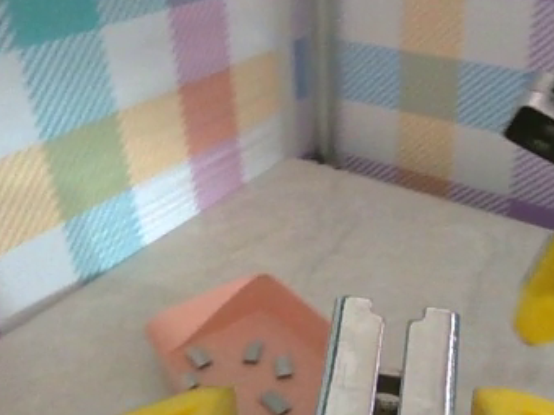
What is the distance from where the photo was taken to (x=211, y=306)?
23.86 inches

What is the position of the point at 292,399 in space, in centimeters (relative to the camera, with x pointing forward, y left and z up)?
(53.7, -1.4, -15.8)

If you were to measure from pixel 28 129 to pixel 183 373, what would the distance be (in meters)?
0.26

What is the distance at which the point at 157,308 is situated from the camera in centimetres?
65.7

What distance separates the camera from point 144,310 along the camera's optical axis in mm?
656

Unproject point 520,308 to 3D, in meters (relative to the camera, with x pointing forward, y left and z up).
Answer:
(0.310, -0.122, -0.051)

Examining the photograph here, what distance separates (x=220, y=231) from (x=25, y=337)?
23.9cm

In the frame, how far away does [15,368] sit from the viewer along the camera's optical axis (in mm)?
598

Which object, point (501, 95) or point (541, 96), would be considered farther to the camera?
point (501, 95)

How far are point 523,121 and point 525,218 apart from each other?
1.863 ft

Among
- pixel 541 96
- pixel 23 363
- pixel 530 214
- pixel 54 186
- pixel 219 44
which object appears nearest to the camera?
pixel 541 96

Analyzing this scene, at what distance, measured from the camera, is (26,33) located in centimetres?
57.7

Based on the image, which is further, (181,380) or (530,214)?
(530,214)

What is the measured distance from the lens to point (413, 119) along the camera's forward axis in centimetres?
87.8

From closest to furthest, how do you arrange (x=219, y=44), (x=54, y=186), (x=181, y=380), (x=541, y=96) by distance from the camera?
(x=541, y=96)
(x=181, y=380)
(x=54, y=186)
(x=219, y=44)

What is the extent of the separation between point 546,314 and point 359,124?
0.66 metres

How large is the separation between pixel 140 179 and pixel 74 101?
126mm

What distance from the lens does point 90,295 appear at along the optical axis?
684 mm

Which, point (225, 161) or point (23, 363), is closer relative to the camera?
point (23, 363)

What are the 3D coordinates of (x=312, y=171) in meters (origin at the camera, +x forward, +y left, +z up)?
(0.900, -0.051, 0.051)

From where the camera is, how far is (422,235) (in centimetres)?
74.3

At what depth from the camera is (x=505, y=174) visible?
82.4cm

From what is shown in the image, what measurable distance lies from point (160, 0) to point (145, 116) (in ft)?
0.41
